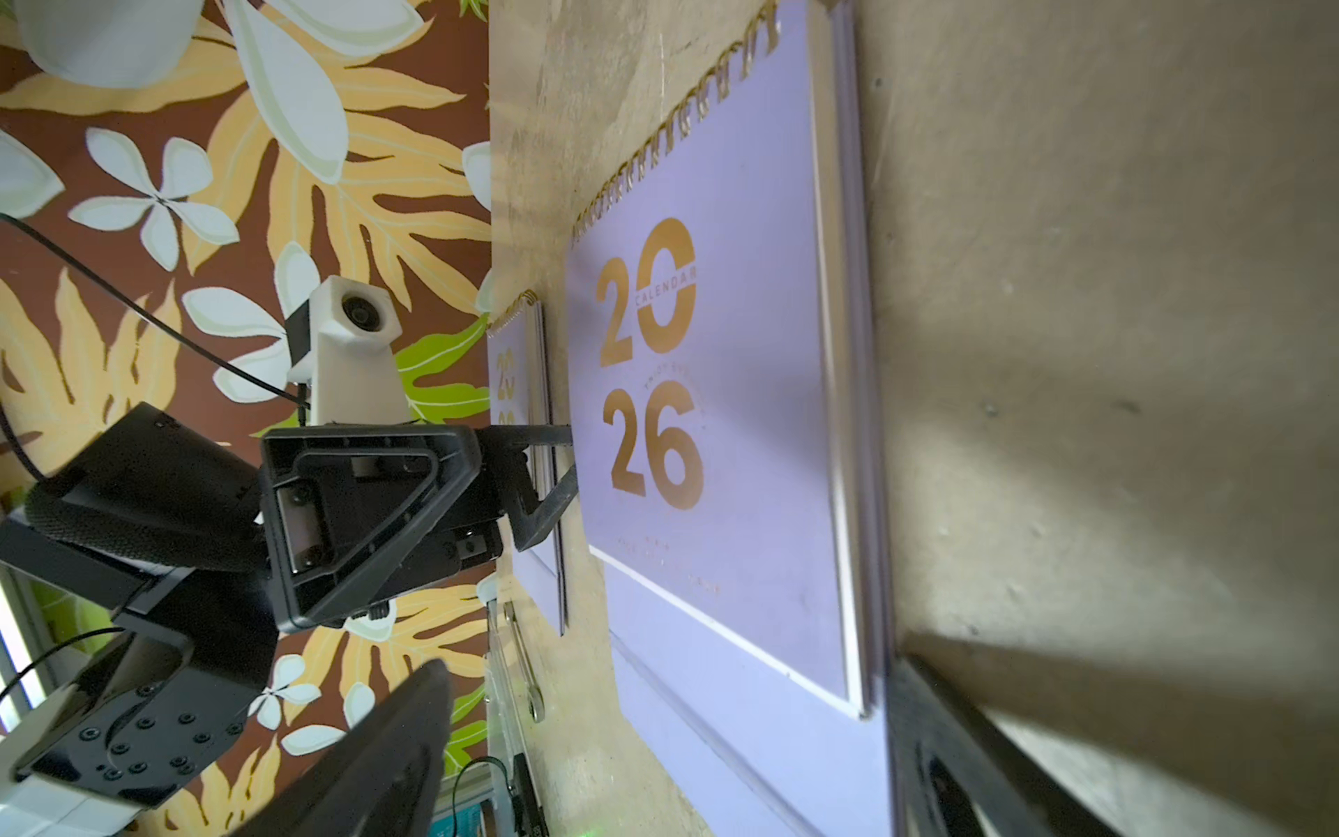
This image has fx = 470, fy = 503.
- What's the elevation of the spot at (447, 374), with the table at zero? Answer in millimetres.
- approximately 38 millimetres
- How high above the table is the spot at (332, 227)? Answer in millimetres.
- approximately 132 millimetres
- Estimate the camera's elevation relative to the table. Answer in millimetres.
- approximately 86 millimetres
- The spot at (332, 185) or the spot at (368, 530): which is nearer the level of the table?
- the spot at (368, 530)
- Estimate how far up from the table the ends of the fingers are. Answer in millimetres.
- approximately 43 millimetres
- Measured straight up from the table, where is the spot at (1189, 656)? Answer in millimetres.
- approximately 0 millimetres
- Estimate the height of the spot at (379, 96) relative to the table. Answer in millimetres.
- approximately 85 millimetres
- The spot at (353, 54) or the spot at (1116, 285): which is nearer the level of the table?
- the spot at (1116, 285)
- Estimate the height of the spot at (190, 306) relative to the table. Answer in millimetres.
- approximately 243 millimetres
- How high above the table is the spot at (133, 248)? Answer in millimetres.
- approximately 270 millimetres
